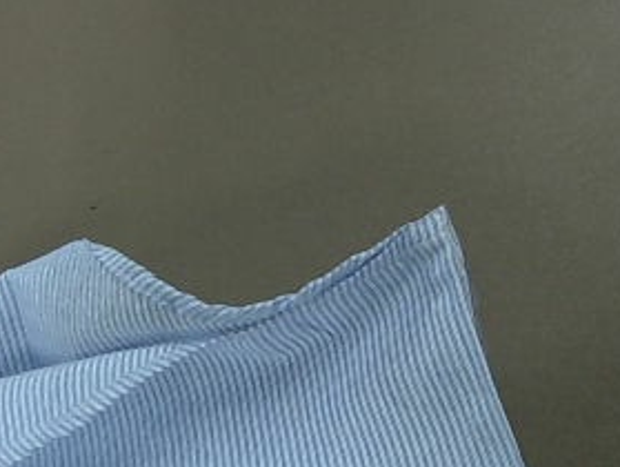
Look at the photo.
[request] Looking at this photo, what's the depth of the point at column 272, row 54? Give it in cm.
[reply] Roughly 37 centimetres from the viewpoint.
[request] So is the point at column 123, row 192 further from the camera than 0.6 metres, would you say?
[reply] no
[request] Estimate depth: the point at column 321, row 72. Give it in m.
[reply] Its depth is about 0.36 metres.
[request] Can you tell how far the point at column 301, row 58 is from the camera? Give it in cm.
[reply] Depth: 37 centimetres.
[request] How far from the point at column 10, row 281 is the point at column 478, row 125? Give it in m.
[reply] Roughly 0.17 metres.
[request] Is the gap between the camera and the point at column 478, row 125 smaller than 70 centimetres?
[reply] yes
